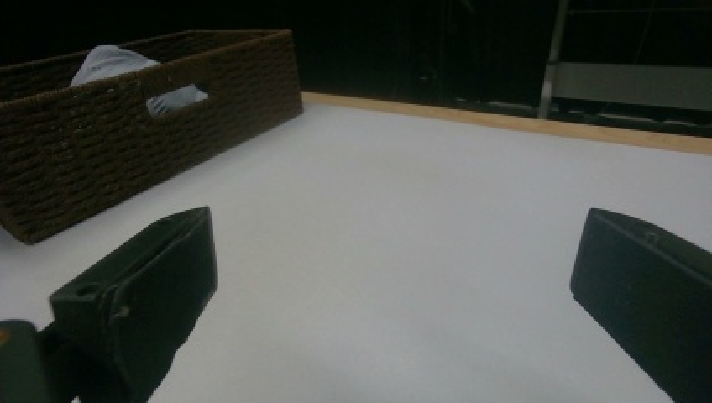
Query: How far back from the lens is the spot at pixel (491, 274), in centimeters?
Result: Roughly 24.9 cm
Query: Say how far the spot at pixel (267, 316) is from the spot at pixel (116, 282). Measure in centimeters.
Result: Roughly 19.1 cm
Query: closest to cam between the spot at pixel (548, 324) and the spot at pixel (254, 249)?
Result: The spot at pixel (548, 324)
